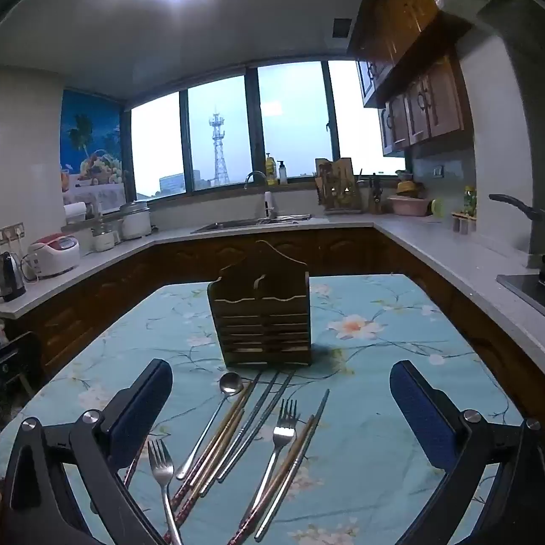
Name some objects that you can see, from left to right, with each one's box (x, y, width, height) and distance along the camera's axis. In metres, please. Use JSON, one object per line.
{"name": "white pot", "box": [93, 231, 23, 21], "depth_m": 1.517}
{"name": "white pot", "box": [122, 204, 30, 36], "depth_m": 1.824}
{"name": "silver fork", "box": [147, 439, 36, 106], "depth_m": 0.226}
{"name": "chopstick", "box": [170, 381, 85, 129], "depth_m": 0.186}
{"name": "silver spoon", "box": [176, 372, 67, 108], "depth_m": 0.352}
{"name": "wooden cutlery holder", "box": [207, 241, 104, 125], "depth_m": 0.366}
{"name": "silver fork", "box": [242, 400, 56, 122], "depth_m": 0.273}
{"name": "yellow soap bottle", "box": [265, 153, 12, 33], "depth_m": 1.899}

